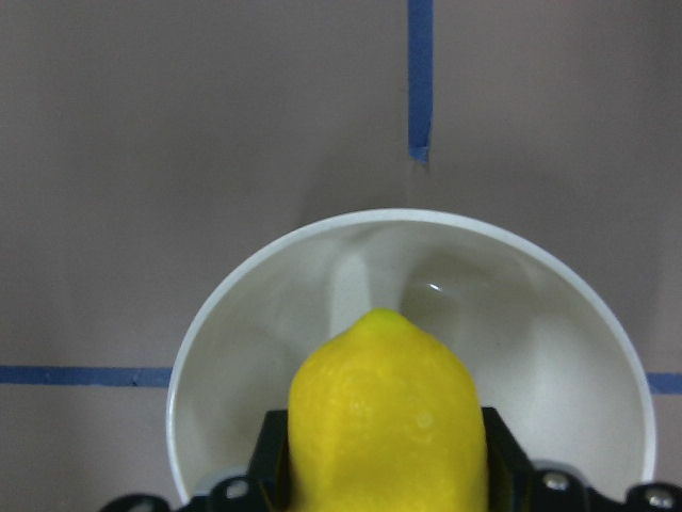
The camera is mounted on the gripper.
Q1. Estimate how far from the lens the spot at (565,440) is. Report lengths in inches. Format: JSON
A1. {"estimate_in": 7.5}

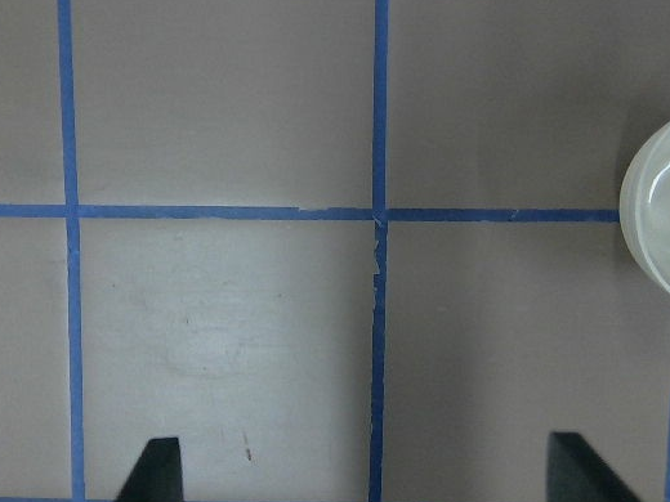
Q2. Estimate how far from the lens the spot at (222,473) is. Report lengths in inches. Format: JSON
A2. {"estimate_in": 19.2}

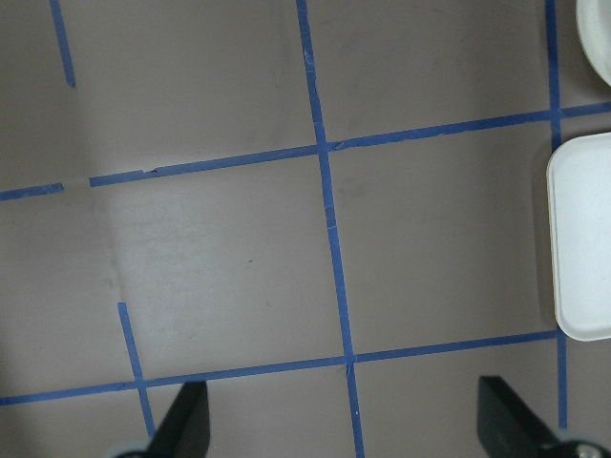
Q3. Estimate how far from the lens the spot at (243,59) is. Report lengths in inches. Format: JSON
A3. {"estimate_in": 17.5}

